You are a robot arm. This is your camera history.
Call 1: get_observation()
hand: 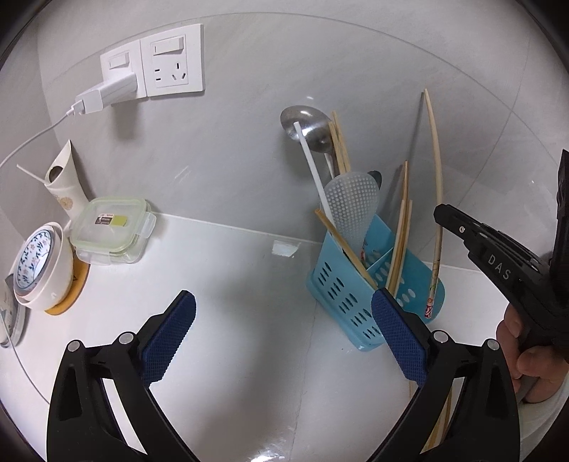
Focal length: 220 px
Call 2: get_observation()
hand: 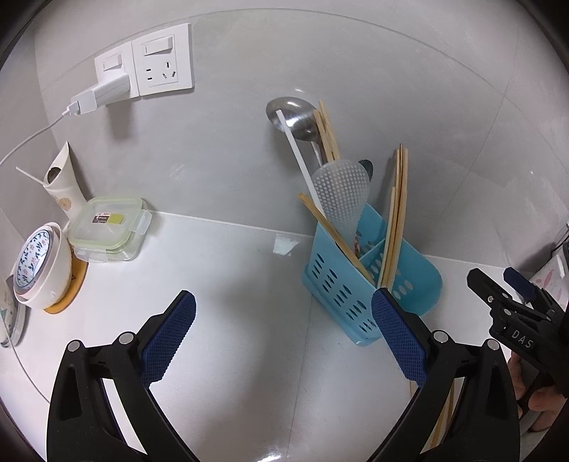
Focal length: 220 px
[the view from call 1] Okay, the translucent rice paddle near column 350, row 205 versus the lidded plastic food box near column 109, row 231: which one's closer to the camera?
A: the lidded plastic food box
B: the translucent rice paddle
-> B
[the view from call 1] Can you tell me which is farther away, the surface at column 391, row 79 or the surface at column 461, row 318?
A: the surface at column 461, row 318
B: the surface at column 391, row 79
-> A
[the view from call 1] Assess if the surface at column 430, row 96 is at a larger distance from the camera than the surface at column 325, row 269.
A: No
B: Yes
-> A
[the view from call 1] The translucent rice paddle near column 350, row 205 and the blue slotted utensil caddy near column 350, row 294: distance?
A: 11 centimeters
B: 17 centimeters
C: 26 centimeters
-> A
